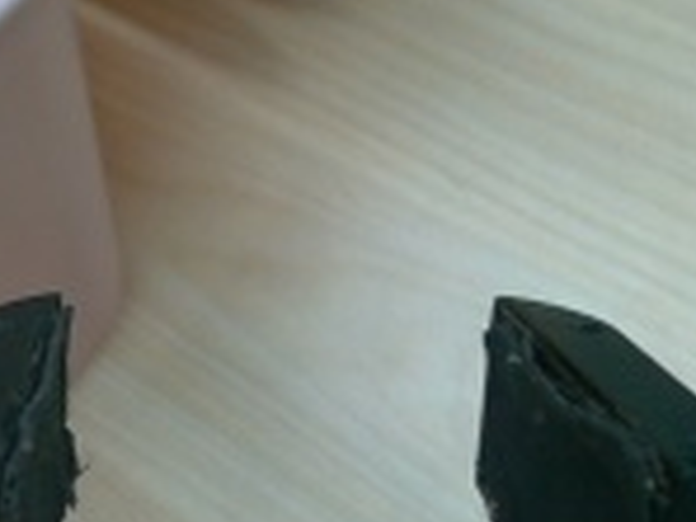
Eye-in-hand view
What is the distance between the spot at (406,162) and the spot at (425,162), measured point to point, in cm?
0.5 centimetres.
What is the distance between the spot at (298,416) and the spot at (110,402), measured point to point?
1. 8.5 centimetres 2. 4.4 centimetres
2
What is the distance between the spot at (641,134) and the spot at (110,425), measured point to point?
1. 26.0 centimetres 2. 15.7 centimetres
2
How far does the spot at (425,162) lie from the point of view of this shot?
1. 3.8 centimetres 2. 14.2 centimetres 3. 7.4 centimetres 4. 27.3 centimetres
4
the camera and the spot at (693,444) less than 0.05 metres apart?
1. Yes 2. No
2
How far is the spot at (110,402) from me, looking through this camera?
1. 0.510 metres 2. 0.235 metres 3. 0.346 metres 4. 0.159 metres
2
